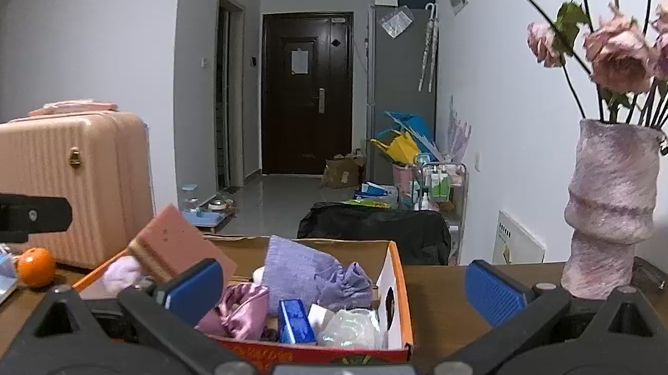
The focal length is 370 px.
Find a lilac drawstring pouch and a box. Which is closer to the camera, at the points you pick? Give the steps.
Lilac drawstring pouch: at (309, 275), depth ≈ 40.0 cm
Box: at (379, 257), depth ≈ 46.8 cm
Compare the depths: 40.0 < 46.8
Closer: lilac drawstring pouch
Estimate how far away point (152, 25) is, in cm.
240.1
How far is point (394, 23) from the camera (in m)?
2.77
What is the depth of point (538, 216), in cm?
105.9
